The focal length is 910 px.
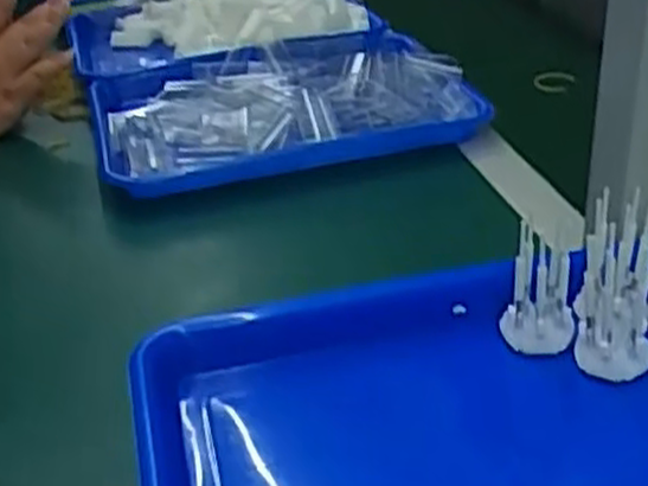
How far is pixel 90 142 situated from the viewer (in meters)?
0.890

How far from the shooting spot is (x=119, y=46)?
108.8cm

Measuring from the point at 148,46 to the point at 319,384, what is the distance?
660 mm

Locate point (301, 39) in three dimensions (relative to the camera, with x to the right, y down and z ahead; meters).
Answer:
(-0.023, -0.210, 0.944)

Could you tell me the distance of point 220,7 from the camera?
1083 millimetres

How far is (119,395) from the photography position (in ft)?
1.828

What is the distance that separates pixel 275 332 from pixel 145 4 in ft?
2.502

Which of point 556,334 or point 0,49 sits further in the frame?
point 0,49

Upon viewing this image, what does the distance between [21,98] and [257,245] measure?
1.051ft

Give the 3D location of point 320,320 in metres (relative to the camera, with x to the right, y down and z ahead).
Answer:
(-0.002, 0.043, 0.504)

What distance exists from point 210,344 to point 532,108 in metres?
0.564

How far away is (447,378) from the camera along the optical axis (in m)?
0.522

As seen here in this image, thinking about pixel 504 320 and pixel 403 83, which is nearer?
pixel 504 320

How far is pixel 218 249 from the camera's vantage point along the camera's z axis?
0.701 metres

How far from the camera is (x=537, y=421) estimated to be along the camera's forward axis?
0.514m

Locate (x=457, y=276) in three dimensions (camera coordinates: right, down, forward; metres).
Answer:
(0.074, 0.019, 0.504)

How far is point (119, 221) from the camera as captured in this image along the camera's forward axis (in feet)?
2.391

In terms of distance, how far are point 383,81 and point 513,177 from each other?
155 mm

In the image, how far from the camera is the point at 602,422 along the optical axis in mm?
496

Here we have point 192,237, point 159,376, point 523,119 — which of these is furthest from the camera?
point 523,119

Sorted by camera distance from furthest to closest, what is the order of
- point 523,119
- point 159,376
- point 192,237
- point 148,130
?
point 523,119 → point 148,130 → point 192,237 → point 159,376

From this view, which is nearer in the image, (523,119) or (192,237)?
(192,237)

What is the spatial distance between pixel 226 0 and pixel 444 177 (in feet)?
1.601
